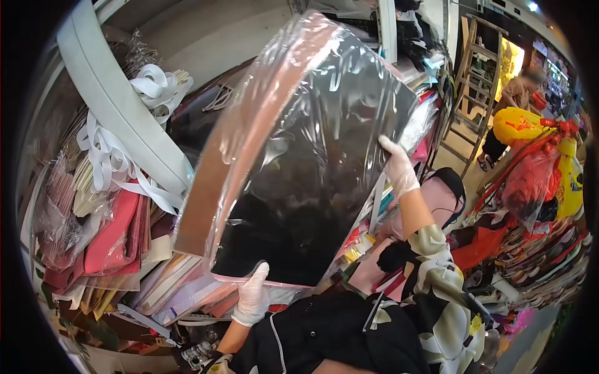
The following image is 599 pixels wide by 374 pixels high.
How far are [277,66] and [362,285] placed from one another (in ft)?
5.51

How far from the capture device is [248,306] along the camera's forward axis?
0.31m

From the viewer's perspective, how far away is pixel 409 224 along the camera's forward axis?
1.208ft

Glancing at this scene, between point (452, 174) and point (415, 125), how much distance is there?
0.54 meters

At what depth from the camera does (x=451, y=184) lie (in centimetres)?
95.1

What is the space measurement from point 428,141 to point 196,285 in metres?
1.40

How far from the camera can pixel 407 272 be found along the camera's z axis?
0.34m

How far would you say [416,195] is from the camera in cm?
38.0

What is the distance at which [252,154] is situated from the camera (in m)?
0.29

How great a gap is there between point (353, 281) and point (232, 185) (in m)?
1.55

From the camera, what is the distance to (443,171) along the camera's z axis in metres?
0.99

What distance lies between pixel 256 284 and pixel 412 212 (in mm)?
349

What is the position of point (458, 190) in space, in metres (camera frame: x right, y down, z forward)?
(0.958, 0.022, 0.925)

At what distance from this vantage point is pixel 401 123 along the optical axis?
41.1 centimetres

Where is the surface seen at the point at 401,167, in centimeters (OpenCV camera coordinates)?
(22.3, -4.5, 40.7)

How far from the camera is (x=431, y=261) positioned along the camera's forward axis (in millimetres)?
274

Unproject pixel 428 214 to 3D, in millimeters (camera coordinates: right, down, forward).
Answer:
(269, 62, 357)
